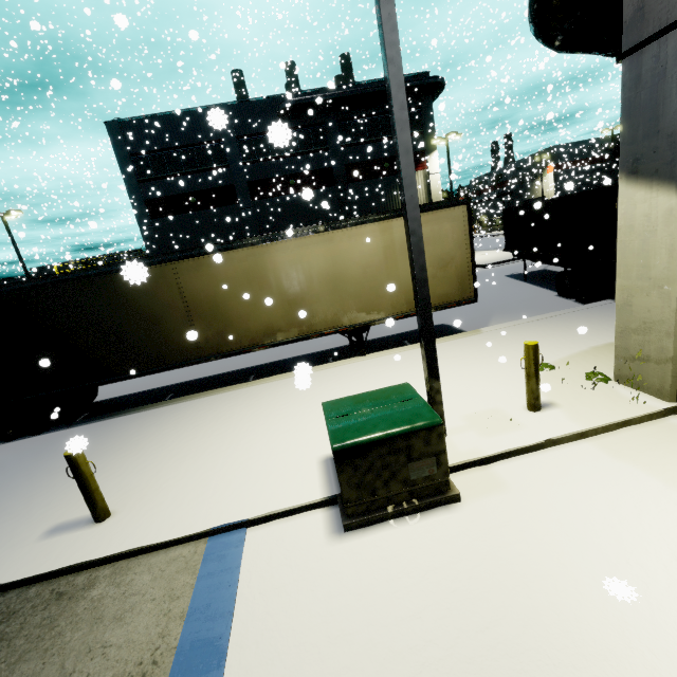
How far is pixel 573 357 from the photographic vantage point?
7.17 m

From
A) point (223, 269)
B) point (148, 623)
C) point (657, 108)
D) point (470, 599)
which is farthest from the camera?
point (223, 269)

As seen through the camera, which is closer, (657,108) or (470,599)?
(470,599)

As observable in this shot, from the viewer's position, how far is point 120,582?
402cm

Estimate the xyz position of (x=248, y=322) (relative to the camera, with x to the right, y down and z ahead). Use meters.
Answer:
(-2.35, -0.43, 8.80)

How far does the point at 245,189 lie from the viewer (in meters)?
27.0

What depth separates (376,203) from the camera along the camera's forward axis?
28.9 meters

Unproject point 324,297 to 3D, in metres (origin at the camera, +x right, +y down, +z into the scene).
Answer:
(-0.38, -1.07, 8.92)

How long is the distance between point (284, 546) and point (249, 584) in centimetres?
53

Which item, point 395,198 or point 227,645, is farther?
point 395,198

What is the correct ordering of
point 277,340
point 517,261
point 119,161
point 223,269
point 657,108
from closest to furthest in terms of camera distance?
1. point 657,108
2. point 223,269
3. point 277,340
4. point 517,261
5. point 119,161

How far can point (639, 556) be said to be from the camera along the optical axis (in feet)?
10.4

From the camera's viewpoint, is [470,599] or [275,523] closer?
[470,599]

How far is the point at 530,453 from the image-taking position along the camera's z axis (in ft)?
15.8

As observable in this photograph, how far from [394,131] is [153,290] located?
6.76 m

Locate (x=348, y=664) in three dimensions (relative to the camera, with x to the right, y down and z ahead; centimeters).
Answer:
(8, 270, 280)

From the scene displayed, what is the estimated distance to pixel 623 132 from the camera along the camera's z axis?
4879 millimetres

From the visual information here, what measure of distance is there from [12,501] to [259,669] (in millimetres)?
5864

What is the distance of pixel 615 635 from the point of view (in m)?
2.66

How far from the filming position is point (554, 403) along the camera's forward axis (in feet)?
18.5

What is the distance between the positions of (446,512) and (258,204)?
91.9 ft

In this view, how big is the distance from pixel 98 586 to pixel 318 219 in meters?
27.8

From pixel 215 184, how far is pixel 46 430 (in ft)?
76.3
